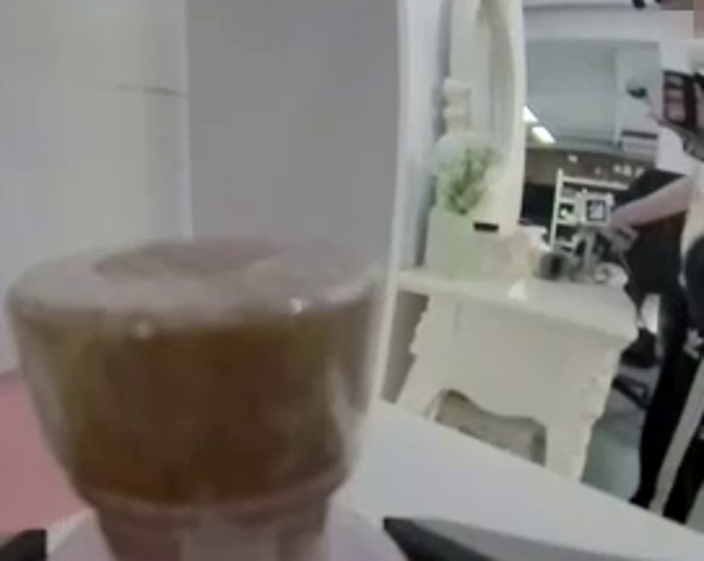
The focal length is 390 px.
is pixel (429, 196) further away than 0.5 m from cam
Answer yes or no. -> yes
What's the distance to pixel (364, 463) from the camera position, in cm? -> 25.1
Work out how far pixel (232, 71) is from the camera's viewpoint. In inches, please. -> 13.7
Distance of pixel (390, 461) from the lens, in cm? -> 25.9
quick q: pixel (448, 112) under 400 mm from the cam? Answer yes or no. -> no
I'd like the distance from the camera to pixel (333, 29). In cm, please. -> 29.0
